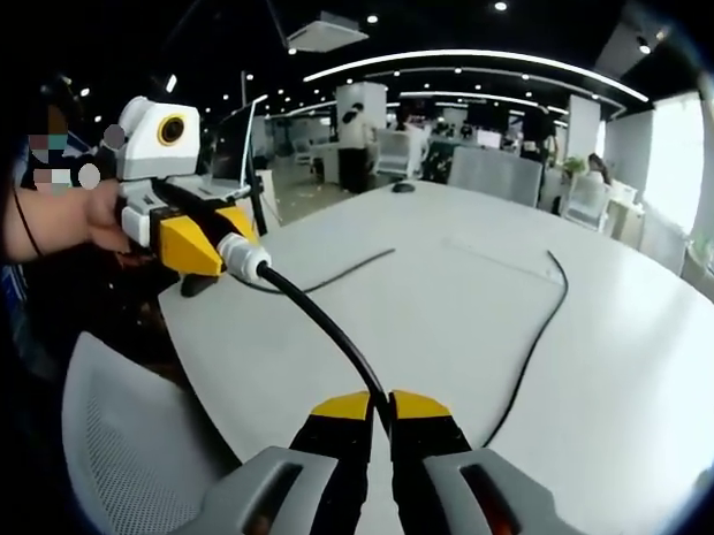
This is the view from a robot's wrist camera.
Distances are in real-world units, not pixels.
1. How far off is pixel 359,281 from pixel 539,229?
~653 millimetres
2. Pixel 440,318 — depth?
~353 millimetres
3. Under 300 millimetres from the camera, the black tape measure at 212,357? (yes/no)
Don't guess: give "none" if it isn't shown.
none
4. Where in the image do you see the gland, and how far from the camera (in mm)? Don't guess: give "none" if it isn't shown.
241,257, 124 millimetres
